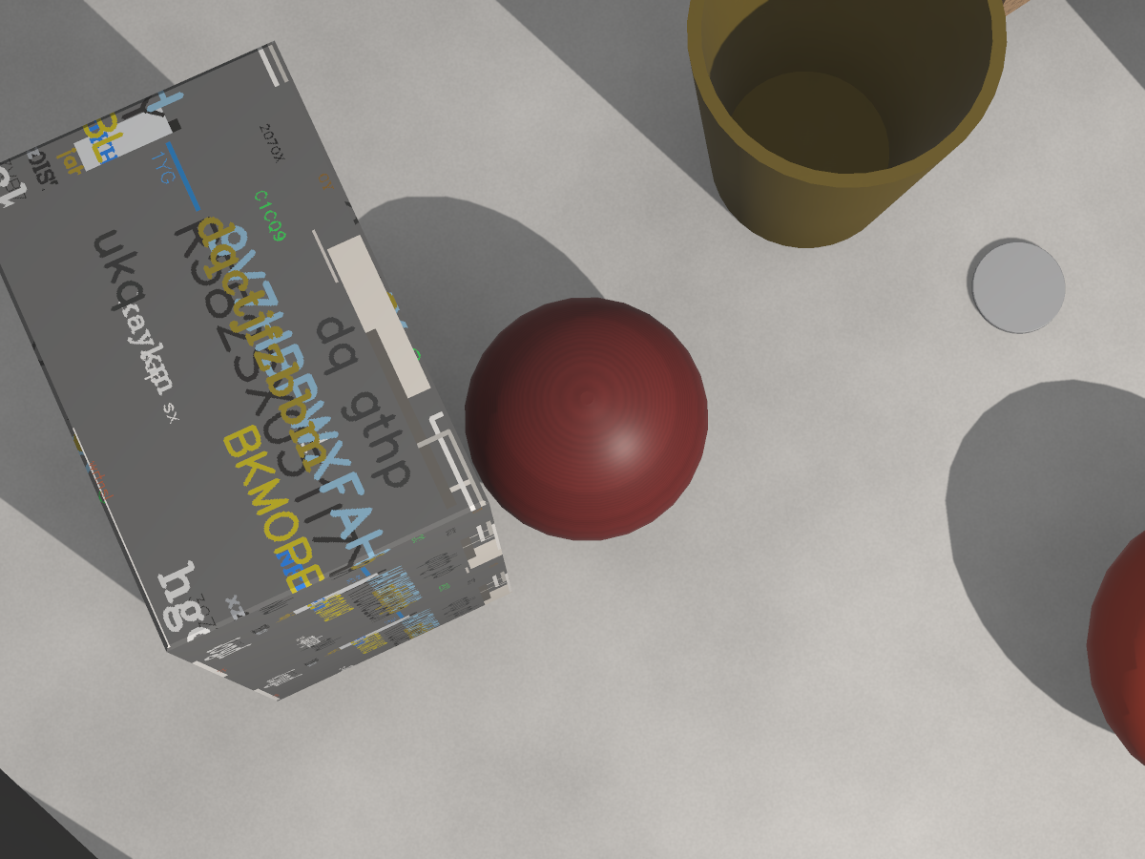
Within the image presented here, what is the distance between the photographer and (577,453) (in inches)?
21.97

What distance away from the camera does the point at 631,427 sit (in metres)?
0.559

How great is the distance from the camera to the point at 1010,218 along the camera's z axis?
62.2cm

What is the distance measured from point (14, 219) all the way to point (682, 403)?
174 millimetres

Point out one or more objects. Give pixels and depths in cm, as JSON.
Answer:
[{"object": "cup", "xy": [836, 103], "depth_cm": 62.2}, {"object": "coin", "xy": [1018, 287], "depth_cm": 61.7}]

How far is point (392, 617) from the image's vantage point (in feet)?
1.780

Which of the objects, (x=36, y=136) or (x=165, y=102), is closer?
(x=165, y=102)

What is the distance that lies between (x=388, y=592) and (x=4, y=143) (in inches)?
7.65

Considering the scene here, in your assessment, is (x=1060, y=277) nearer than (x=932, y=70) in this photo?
No

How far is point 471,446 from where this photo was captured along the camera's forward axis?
1.895 ft

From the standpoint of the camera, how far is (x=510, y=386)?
1.850ft

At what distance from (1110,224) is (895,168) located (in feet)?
0.388

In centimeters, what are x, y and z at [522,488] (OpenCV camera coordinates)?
(-1.1, 1.3, 56.6)

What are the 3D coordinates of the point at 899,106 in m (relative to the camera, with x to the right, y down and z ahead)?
(0.079, -0.078, 0.606)

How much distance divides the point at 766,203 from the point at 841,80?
0.224ft

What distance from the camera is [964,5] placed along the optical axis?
54.3 centimetres

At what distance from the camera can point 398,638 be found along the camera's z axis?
0.589 meters

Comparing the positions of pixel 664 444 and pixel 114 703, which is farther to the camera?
pixel 114 703
